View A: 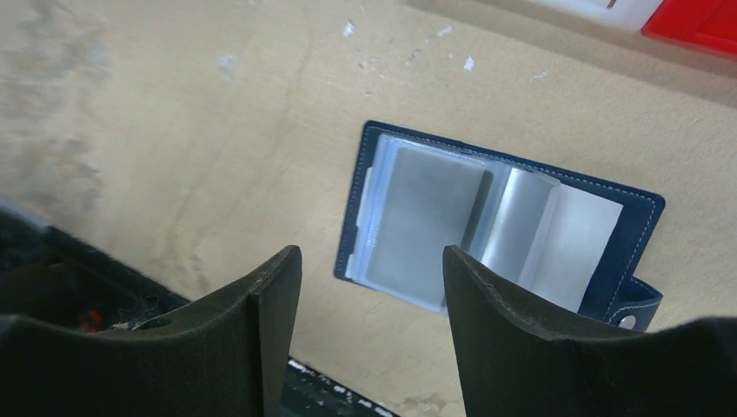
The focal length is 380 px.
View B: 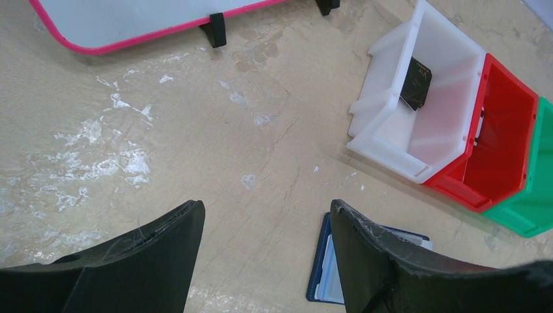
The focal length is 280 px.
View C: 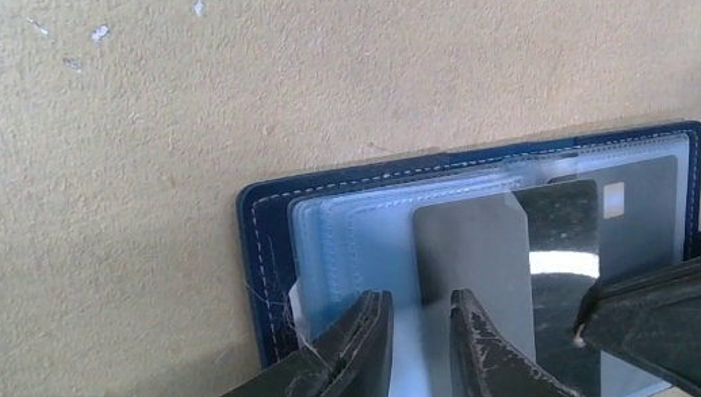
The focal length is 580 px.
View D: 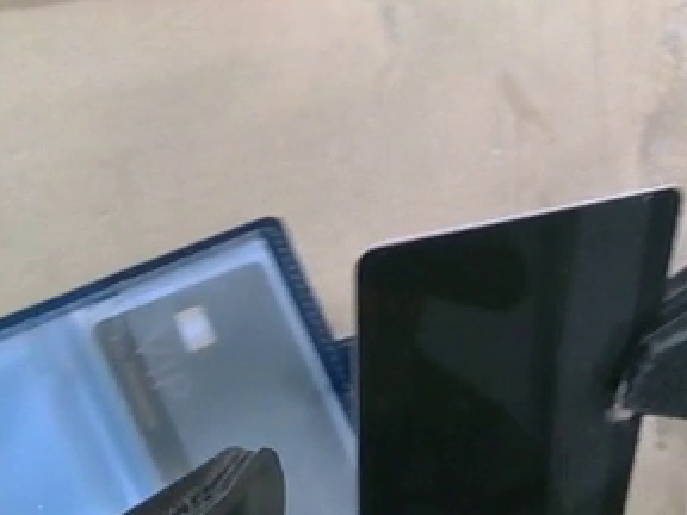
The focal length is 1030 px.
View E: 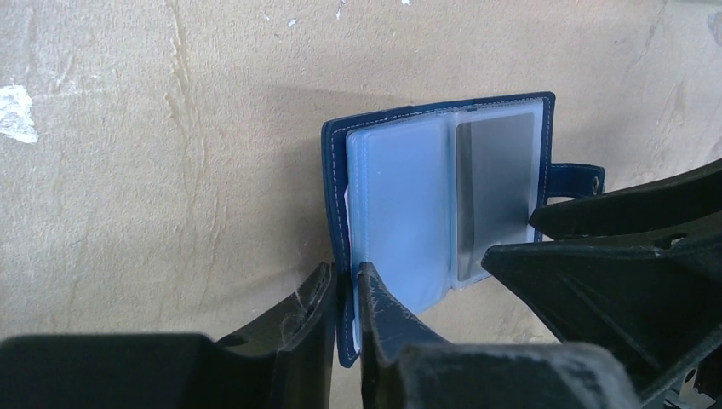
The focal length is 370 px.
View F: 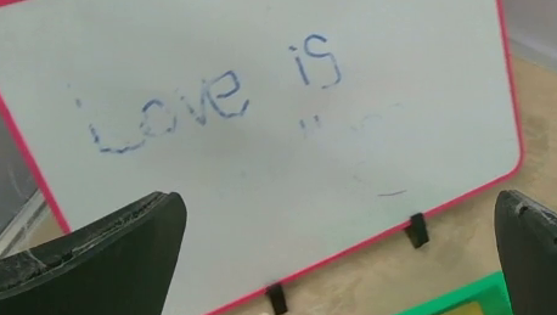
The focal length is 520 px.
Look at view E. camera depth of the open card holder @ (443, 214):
7.0 in
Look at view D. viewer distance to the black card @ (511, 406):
6.3 in
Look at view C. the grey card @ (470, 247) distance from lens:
6.4 in
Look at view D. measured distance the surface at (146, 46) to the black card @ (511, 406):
7.4 in
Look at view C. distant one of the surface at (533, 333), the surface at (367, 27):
the surface at (533, 333)
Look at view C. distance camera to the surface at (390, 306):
5.9 in
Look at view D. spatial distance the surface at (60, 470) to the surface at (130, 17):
5.1 in
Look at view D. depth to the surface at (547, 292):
6.0 in
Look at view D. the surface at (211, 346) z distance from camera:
11.2 in
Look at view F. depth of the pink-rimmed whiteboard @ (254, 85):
16.9 in
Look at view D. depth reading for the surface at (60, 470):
9.8 in
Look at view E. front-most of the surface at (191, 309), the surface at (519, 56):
the surface at (191, 309)
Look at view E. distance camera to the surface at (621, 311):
5.4 in
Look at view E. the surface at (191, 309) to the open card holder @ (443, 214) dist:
4.7 in
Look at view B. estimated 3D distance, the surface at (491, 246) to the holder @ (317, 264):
12.8 in
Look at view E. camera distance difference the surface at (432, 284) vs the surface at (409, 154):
1.3 in
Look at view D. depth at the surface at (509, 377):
6.1 in
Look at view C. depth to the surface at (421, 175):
6.2 in
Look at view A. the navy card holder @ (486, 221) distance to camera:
8.2 in
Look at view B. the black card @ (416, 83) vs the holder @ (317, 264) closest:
the holder
